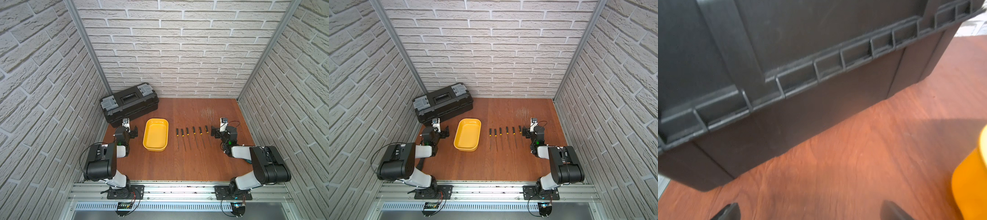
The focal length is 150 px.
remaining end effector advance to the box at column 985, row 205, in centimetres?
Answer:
~0.7 cm
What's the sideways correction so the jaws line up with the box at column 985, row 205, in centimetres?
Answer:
12.1 cm to the right
